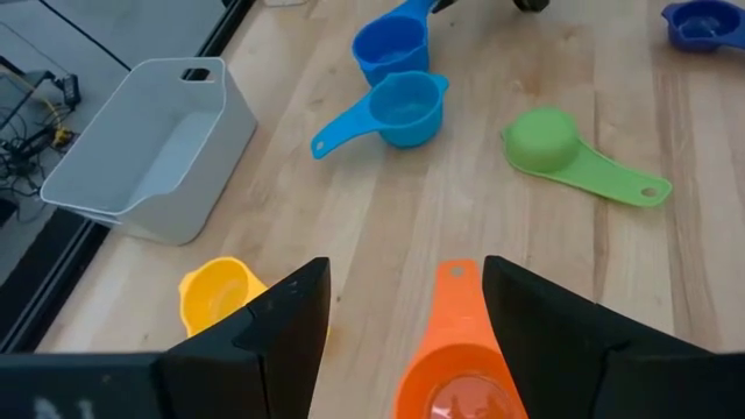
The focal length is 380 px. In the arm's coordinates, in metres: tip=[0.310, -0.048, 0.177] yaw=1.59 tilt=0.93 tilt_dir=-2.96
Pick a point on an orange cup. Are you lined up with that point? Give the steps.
Orange cup: at (459, 378)
Going straight down, the gripper lands at: (446, 372)
Error right in the image ≈ 0.007 m
Error up in the image ≈ -0.001 m
Image right, in the arm's axes = (cos(yaw), sin(yaw)) = (cos(1.59), sin(1.59)) = (-0.019, 1.000)
Image up, in the arm's axes = (-sin(yaw), cos(yaw)) = (-1.000, -0.019)
Move = error right × image right + error up × image up = 0.007 × (-0.019, 1.000) + (-0.001) × (-1.000, -0.019) = (0.001, 0.007) m
New position = tip + move = (0.310, -0.048) + (0.001, 0.007) = (0.311, -0.041) m
Length of the move = √(0.001² + 0.007²) = 0.007 m
Lined up (within 0.02 m)? 0.007 < 0.02, so yes
